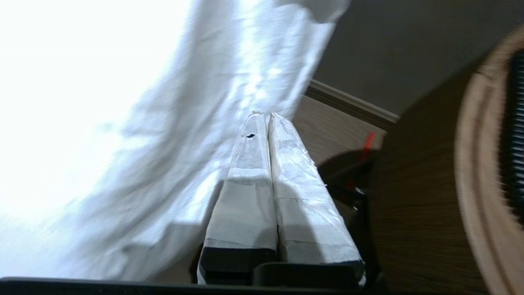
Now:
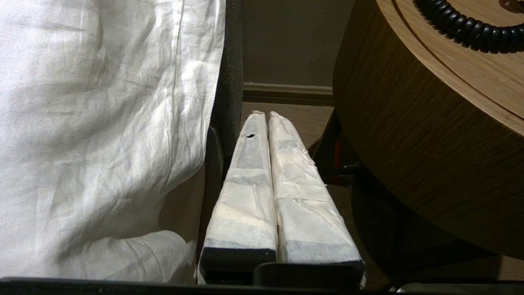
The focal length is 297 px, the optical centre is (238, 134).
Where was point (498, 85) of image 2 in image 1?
out of view
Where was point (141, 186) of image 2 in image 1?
[171, 261]
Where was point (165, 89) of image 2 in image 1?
[217, 162]
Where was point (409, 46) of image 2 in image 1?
[466, 207]
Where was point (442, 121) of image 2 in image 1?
[461, 283]
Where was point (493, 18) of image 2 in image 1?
out of view
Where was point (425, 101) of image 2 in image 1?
[455, 258]
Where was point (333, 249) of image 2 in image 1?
on the gripper
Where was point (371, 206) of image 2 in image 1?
[366, 233]
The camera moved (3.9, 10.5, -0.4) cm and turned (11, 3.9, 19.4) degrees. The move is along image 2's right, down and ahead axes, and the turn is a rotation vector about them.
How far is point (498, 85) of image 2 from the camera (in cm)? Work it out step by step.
Same point in image 1: out of view, so can't triangulate
Depth ≈ 20.9 cm
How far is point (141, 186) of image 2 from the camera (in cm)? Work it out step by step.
Same point in image 1: (171, 261)
Lens distortion: small
With the camera's turn undone = (171, 261) rotated by (-11, -3.9, -19.4) degrees = (203, 359)
Parallax in y = 359 − 186 = 173 px
Pixels from centre = 359 − 134 = 225 px
Depth = (focal length × move down − pixels from centre × move ahead) / parallax = (297 × 10.5 − 225 × (-0.4)) / 173 = (3118.5 − (-90)) / 173 = 3208.5 / 173 = 18.5 cm
